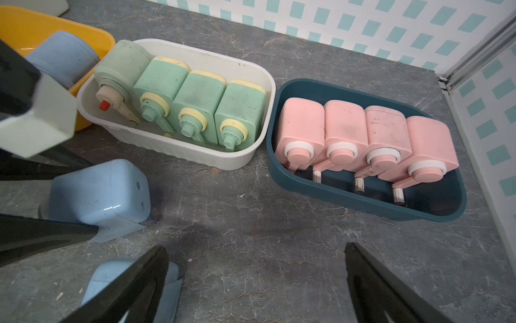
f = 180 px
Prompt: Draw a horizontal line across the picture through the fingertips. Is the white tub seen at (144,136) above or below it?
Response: The white tub seen at (144,136) appears above the fingertips in the picture.

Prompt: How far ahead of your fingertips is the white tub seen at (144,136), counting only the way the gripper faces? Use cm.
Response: That'd be 13.7 centimeters.

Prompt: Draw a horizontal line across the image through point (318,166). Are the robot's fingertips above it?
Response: No.

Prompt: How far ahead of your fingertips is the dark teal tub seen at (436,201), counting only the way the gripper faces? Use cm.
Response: That'd be 12.5 centimeters.

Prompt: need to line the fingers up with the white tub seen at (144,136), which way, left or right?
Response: For the white tub seen at (144,136), it's left.

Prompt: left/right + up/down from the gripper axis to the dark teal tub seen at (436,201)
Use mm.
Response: The gripper should go 236 millimeters to the right and 66 millimeters down.

